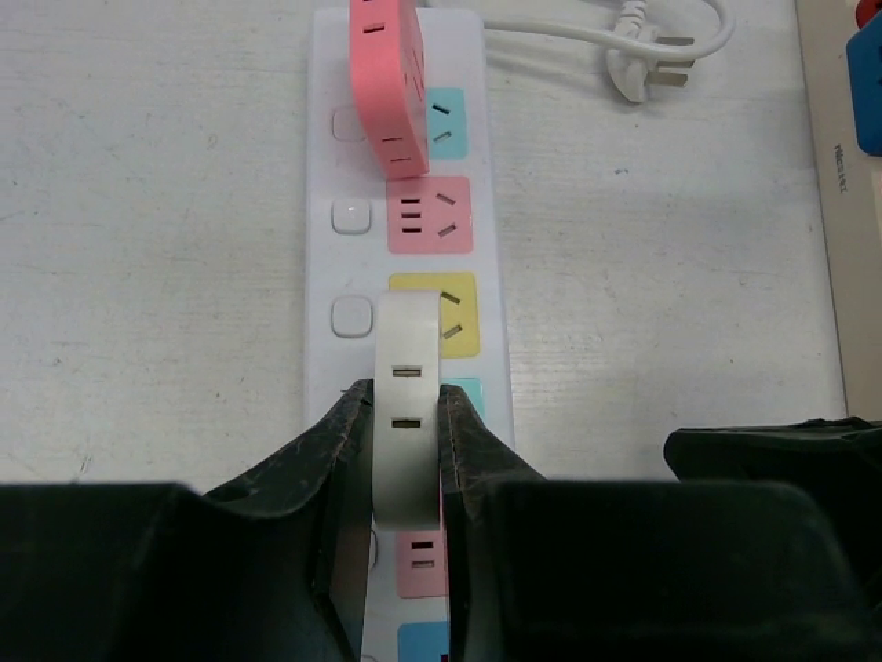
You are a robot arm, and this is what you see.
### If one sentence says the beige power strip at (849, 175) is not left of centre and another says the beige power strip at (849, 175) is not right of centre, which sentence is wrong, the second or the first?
The second.

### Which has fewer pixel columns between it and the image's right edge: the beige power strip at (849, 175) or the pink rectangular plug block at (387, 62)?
The beige power strip.

